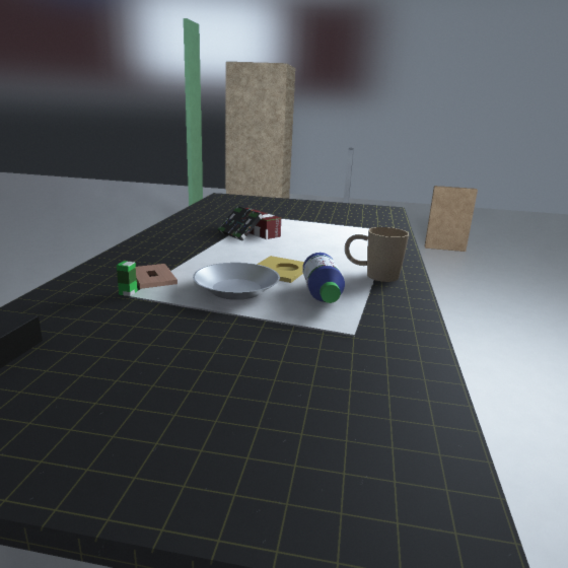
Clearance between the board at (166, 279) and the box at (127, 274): 0.5 inches
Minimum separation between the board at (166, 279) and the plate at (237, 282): 1.4 inches
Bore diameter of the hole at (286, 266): 1.8 inches
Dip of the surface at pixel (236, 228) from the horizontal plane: 41 degrees
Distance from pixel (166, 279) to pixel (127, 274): 3.2 inches
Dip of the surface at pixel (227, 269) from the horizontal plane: 38 degrees
